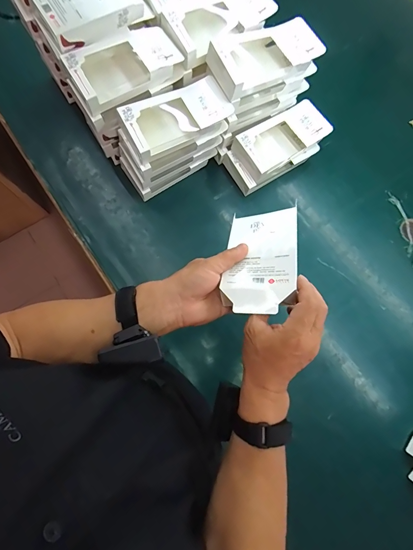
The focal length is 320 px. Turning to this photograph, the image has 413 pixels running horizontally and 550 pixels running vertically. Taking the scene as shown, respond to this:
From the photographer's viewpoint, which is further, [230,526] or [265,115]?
[265,115]

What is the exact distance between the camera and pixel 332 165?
2.407 ft

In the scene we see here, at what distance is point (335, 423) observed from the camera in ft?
1.98

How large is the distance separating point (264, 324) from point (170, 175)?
419 millimetres

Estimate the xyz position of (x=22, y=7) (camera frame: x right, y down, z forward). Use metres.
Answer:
(-0.315, -0.459, 0.542)

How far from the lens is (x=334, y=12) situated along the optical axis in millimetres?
1049

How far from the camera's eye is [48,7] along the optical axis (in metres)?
0.50

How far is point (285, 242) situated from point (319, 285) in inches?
11.16

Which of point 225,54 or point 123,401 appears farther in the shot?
point 225,54

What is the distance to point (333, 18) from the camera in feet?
3.49

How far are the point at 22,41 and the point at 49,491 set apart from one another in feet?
3.29

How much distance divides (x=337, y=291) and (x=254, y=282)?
0.33m

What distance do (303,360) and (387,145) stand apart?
0.64 meters

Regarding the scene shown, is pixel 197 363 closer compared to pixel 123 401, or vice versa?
pixel 123 401

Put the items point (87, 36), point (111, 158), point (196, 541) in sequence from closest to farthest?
1. point (196, 541)
2. point (87, 36)
3. point (111, 158)

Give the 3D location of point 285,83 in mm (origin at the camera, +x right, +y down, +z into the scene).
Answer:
(149, -364, 599)

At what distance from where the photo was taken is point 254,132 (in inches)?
25.61

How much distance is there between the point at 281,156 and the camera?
2.373 feet

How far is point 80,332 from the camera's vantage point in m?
0.38

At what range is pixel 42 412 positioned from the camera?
24.7 centimetres

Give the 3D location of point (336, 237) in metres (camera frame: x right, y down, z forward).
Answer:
(0.282, -0.082, 0.688)

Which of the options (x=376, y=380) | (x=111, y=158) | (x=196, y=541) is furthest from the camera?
(x=111, y=158)

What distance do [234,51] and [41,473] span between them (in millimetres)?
641
